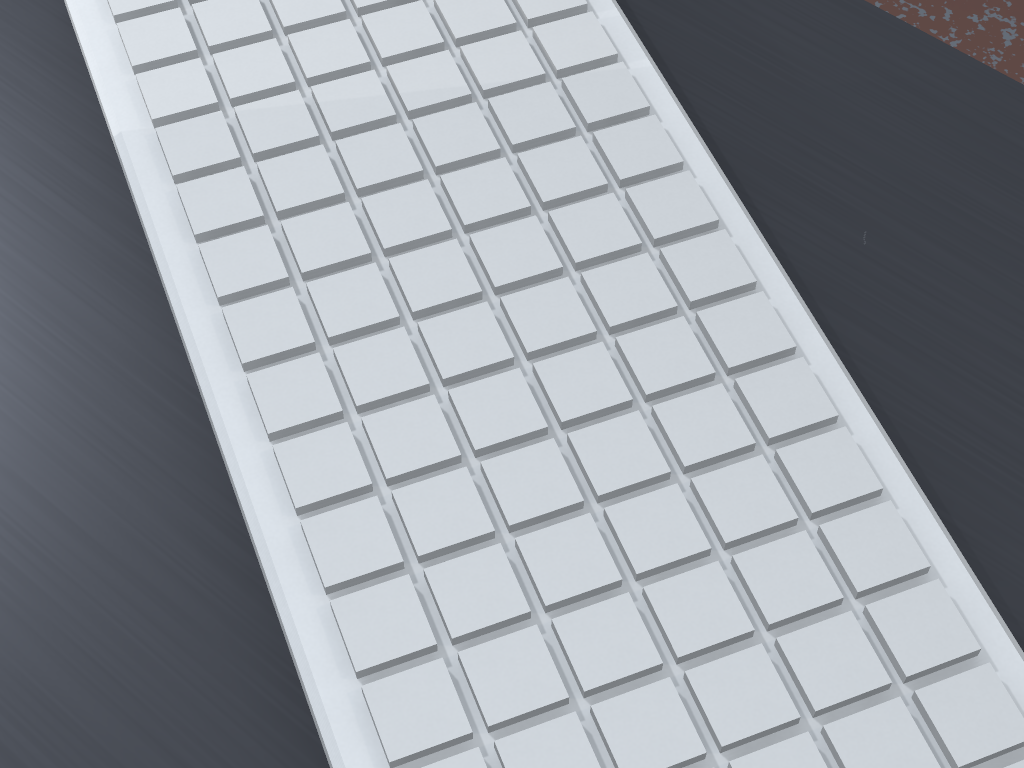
how far between point <94, 278> and the keyboard near <532, 402>
Answer in centimetres. Answer: 11.2
How far is it from point <647, 393> over to point <363, 154>? Answer in centimetres. Answer: 9.2
Camera distance of the keyboard near <532, 402>? Answer in centimetres. Answer: 34.5
How far does point <876, 26> sit from point <216, 293>? Answer in centimetres. Answer: 19.1
Could you tell me how far apart point <432, 371> and point <380, 473> really are? Answer in centimetres. Answer: 2.7
Is point <216, 293> more distant from the camera than 60 cm? (Y/N) Answer: N
